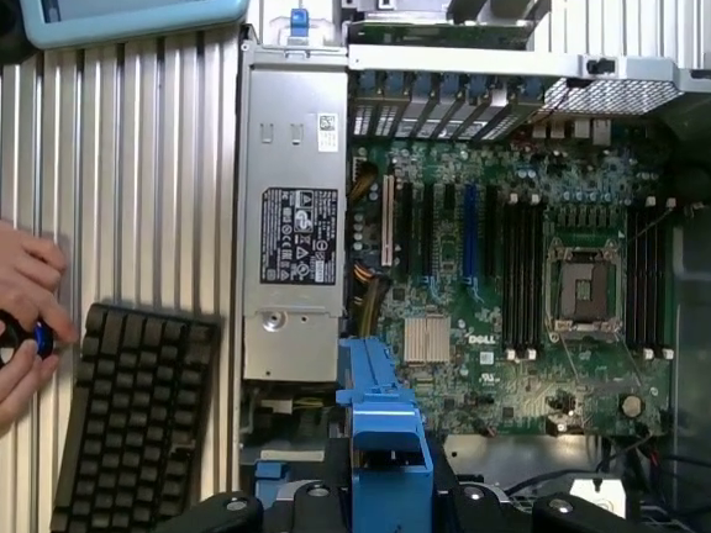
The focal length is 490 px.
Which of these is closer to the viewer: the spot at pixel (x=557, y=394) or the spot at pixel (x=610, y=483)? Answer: spot at pixel (x=610, y=483)
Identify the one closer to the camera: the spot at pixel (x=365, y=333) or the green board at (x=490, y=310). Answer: spot at pixel (x=365, y=333)
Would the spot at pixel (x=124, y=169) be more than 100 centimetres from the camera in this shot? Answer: no
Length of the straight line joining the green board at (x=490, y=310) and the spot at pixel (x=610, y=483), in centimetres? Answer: 17.4
